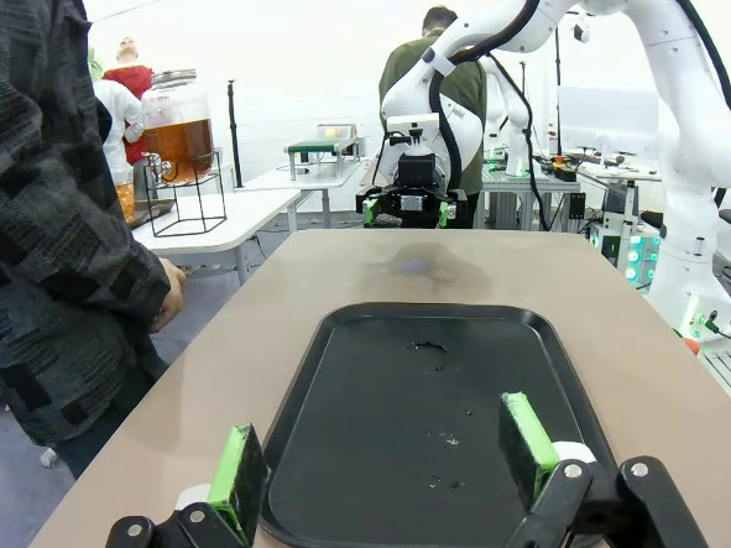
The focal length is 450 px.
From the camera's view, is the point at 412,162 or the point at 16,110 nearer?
the point at 16,110

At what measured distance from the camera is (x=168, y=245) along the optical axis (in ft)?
2.90

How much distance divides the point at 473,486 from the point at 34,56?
0.53 meters

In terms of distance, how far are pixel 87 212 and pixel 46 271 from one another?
2.75 inches

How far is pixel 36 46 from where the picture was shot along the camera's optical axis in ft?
0.97

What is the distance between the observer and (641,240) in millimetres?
2401

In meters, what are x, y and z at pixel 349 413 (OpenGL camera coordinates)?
(-0.014, -0.120, -0.372)

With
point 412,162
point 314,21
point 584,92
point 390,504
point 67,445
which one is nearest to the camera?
point 390,504

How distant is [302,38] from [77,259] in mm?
3704

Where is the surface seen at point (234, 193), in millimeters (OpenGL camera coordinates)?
(-413, 256, -1357)

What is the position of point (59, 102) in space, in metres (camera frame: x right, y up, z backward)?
(-0.309, 0.178, -0.356)

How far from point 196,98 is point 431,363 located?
0.81 m

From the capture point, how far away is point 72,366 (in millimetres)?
407

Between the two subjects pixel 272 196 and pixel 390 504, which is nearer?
pixel 390 504

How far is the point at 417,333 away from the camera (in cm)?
49.5

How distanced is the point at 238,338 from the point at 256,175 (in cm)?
368.5

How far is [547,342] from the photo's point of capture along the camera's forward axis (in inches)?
17.94

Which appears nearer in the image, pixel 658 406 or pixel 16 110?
pixel 16 110

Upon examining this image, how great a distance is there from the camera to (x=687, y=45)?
0.49 meters

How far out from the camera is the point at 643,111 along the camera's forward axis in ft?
6.15

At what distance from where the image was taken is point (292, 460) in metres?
0.32

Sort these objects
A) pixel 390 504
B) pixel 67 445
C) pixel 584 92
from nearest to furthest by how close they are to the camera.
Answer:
1. pixel 390 504
2. pixel 67 445
3. pixel 584 92

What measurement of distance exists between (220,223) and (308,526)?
86.1cm
